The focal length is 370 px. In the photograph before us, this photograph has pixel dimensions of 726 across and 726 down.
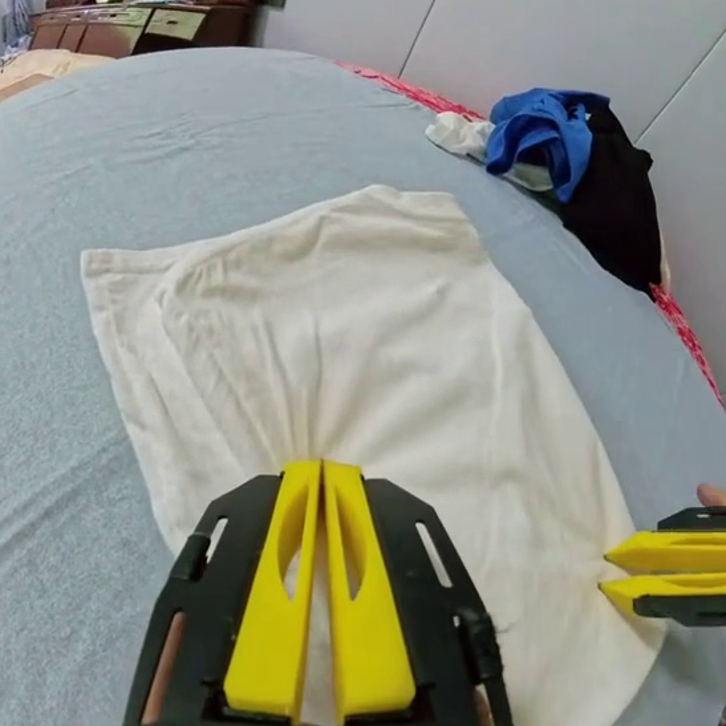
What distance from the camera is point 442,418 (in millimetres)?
249

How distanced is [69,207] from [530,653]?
1.662ft

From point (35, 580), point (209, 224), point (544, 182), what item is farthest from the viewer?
point (544, 182)

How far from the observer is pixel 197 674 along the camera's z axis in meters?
0.045

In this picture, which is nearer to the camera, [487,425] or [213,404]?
[213,404]

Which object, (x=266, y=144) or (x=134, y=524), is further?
(x=266, y=144)

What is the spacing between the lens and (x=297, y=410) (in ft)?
0.689

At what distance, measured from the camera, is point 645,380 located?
0.422 meters

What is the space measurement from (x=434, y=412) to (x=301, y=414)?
0.092 meters

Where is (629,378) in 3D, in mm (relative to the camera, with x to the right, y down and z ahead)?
(325, -2, 399)

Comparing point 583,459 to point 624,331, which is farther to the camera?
point 624,331

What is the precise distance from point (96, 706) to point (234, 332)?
0.224m

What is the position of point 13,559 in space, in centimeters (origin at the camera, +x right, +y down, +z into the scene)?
(-18.1, 8.7, 11.7)

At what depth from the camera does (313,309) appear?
10.34 inches

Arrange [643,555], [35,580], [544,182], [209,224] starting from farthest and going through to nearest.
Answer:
[544,182], [209,224], [643,555], [35,580]

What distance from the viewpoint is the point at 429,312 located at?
1.000 ft

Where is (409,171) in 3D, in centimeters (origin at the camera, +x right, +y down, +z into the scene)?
(6.5, -26.0, 48.5)

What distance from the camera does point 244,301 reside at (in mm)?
244

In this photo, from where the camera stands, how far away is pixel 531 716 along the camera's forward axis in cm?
14.4

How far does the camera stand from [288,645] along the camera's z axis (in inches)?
2.13

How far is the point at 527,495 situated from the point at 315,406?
16.0 centimetres

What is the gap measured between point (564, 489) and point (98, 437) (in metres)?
0.320

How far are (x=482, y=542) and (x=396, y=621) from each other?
0.168 metres
